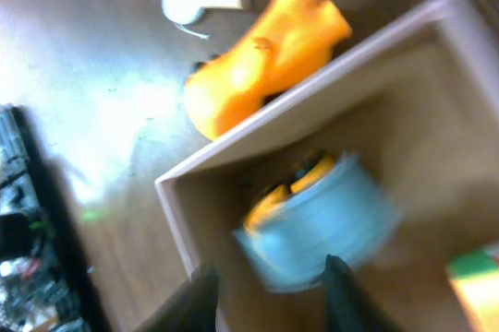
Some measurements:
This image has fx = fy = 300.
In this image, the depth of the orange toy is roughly 20.7 centimeters.
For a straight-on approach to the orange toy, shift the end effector 1.3 centimeters right and 5.7 centimeters up.
